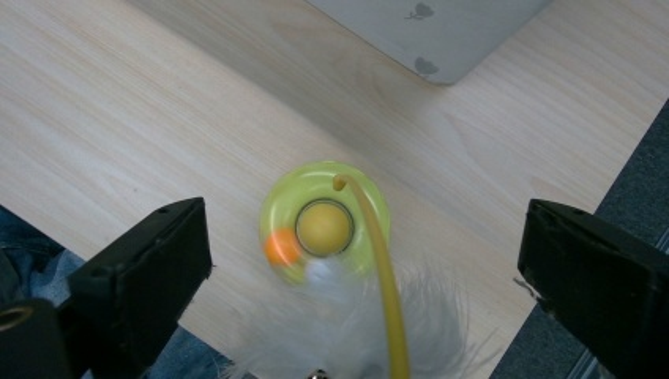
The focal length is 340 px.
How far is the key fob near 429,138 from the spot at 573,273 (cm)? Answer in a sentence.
I don't see any key fob in this image.
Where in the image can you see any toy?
325,229
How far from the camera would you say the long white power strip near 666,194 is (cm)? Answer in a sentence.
I can't see the long white power strip here.
